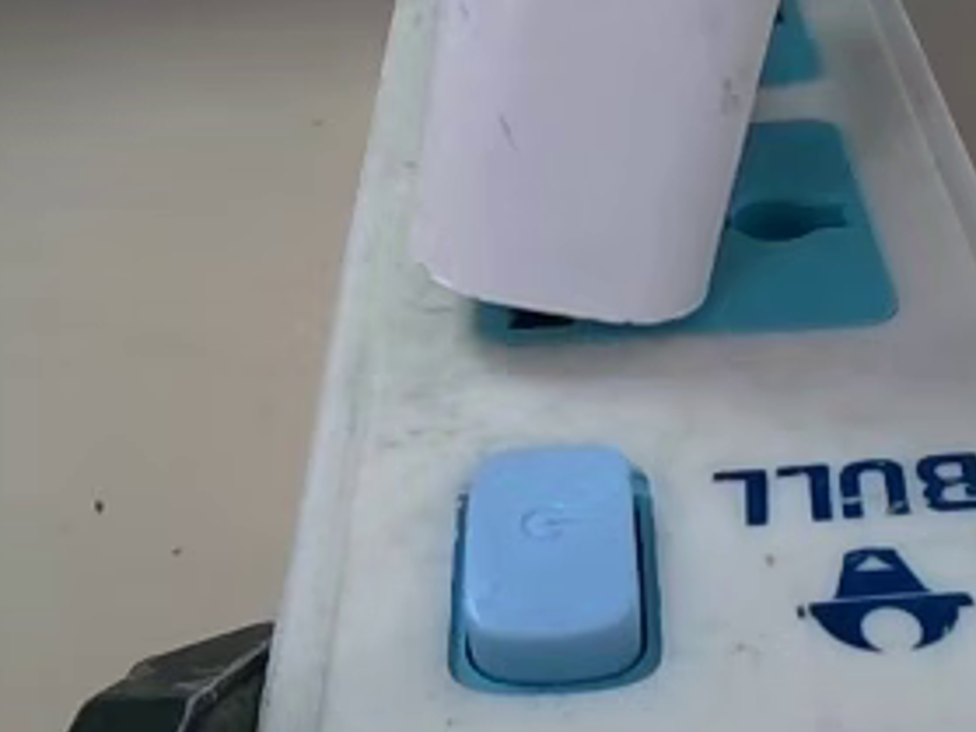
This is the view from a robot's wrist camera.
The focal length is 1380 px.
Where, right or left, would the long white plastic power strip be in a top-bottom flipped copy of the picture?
Right.

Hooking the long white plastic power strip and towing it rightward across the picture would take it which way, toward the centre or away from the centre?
Away from the centre.

